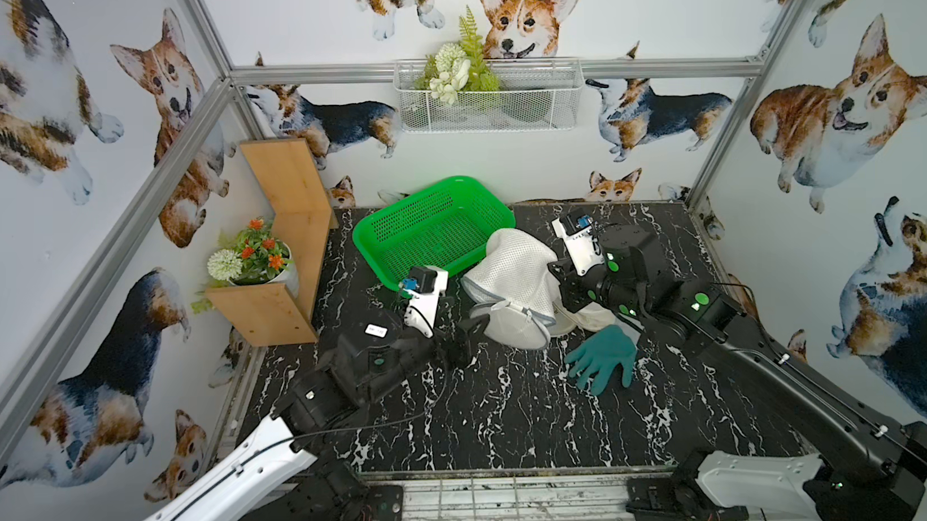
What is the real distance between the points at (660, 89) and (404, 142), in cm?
65.2
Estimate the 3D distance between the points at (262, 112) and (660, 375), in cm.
110.5
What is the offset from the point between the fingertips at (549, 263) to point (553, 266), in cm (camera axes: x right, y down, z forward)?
0.2, 0.4, -2.5
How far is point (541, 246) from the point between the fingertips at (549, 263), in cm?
3.6
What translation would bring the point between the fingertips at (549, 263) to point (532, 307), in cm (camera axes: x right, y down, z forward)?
-2.7, 7.8, 1.7
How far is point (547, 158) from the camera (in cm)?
116.4
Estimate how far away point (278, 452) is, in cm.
44.9
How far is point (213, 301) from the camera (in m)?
0.820
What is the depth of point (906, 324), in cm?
66.8
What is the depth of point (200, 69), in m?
0.874
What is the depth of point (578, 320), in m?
0.976
